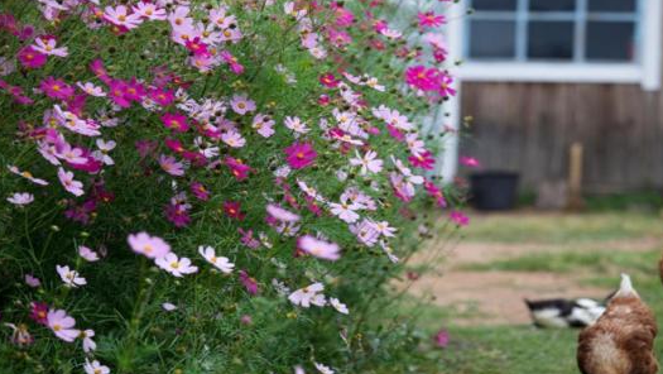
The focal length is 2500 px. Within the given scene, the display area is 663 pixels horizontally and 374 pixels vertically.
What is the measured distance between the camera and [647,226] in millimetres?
23743

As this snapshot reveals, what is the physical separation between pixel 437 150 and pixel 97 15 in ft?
13.5

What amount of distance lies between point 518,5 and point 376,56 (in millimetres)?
16857

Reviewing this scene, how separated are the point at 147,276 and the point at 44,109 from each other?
2.40 feet

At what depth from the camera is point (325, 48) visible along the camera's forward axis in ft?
29.9

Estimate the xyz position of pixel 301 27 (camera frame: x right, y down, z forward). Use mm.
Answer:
(-107, -563, 8812)

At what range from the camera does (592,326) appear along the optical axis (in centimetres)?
983

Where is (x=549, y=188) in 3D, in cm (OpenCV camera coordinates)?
(235, 2, 2678)

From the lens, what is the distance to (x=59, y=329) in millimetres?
6452

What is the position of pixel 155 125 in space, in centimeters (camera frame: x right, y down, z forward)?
(-52, -18, 748)

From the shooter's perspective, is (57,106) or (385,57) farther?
(385,57)

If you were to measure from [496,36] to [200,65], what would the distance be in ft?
68.4

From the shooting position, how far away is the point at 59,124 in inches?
271

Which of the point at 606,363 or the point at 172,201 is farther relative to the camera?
the point at 606,363

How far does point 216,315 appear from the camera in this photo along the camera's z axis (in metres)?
7.55

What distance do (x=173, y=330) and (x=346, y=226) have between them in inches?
50.2

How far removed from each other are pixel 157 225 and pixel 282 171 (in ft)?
1.39

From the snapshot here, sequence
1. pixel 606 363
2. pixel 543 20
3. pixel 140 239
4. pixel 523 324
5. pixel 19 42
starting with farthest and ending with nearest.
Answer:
1. pixel 543 20
2. pixel 523 324
3. pixel 606 363
4. pixel 19 42
5. pixel 140 239

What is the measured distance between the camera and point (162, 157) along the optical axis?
24.0 ft

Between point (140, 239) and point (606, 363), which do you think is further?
point (606, 363)

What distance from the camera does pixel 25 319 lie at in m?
7.21

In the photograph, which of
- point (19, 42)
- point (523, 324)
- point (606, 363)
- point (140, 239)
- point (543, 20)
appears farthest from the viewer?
point (543, 20)

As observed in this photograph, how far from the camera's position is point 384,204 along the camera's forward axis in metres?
8.86
